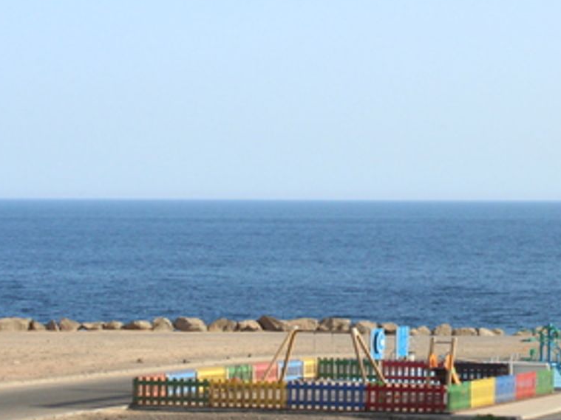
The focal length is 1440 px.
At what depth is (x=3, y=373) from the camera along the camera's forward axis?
4033 cm

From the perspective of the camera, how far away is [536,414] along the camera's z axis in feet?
97.5

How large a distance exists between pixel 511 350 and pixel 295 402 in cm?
2112

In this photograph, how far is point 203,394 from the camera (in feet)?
105

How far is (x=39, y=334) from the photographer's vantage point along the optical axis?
195 ft

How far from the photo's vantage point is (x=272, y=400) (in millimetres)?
31357

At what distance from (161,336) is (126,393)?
81.0ft

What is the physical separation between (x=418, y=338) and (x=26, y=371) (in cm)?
2270

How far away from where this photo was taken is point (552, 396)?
33263 mm

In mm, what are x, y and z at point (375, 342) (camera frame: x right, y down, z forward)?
(2312, 3238, 34990)

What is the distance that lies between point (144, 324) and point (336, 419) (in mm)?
39914

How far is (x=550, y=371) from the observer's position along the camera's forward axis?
111 feet

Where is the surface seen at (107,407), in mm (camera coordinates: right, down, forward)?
(-3754, 4319, 31575)

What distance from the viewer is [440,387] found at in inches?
1192

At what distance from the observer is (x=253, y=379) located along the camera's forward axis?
113ft

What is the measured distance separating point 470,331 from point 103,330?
17.3 meters

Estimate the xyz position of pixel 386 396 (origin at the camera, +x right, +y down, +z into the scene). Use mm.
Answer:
(2265, 3987, 30447)
